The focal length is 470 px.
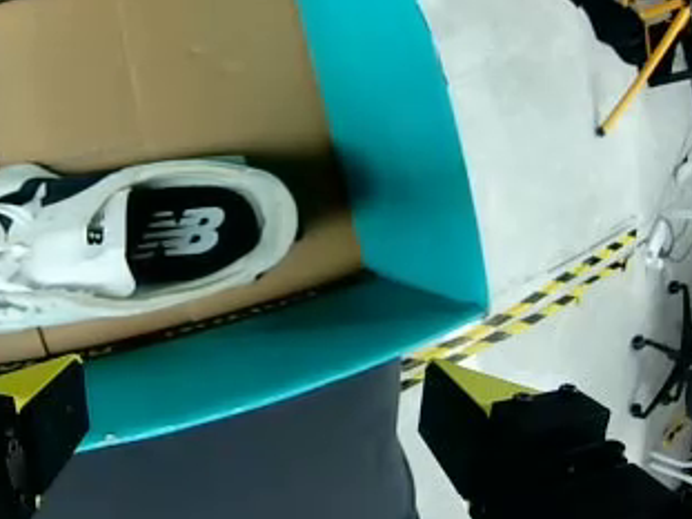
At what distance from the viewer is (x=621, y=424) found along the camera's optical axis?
1.899m

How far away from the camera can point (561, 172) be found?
154.4 cm

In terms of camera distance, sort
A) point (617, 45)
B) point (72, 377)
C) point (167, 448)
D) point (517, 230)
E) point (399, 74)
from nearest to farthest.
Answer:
point (72, 377), point (399, 74), point (167, 448), point (517, 230), point (617, 45)

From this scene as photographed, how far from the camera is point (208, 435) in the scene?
0.352 m

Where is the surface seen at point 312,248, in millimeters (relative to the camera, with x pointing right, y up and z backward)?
(-25, 9, -359)

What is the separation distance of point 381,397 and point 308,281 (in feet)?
0.441

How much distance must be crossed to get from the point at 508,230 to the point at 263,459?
4.135 feet

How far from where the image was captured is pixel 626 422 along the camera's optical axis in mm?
1915

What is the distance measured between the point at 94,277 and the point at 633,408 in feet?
7.986

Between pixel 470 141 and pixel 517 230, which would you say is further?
pixel 517 230

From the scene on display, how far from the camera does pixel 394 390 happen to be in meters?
0.419

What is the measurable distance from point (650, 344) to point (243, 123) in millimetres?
2140

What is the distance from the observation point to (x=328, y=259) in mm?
365

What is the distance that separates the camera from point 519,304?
1.516 m

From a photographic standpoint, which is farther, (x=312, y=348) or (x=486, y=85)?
(x=486, y=85)

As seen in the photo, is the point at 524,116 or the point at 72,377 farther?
the point at 524,116

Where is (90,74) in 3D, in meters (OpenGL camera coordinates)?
(-0.181, 0.131, -0.282)

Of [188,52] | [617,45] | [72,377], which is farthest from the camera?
[617,45]

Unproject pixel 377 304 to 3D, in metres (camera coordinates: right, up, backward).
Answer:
(0.020, -0.028, -0.299)

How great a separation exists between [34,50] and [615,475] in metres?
0.383

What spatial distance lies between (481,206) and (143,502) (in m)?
1.268

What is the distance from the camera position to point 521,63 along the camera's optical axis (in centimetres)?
143.6

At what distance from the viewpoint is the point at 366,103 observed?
294 mm
